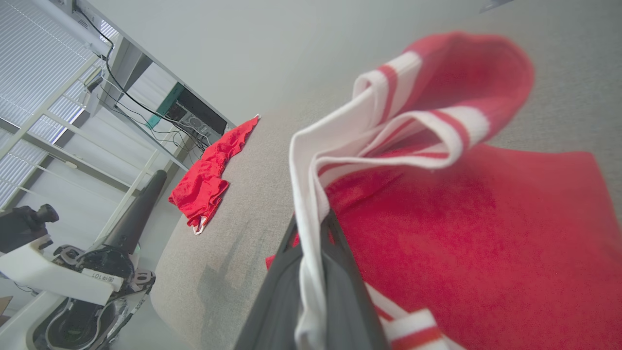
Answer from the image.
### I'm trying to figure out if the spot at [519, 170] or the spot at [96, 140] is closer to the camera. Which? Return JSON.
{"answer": "spot at [519, 170]"}

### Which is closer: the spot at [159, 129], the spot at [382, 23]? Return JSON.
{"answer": "spot at [382, 23]"}

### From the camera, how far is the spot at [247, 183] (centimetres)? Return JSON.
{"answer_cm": 40.3}

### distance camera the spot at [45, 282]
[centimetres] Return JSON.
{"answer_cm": 16.5}

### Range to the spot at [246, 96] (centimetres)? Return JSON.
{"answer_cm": 87.9}

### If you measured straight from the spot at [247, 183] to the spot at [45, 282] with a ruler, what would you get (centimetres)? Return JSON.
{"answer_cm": 26.6}

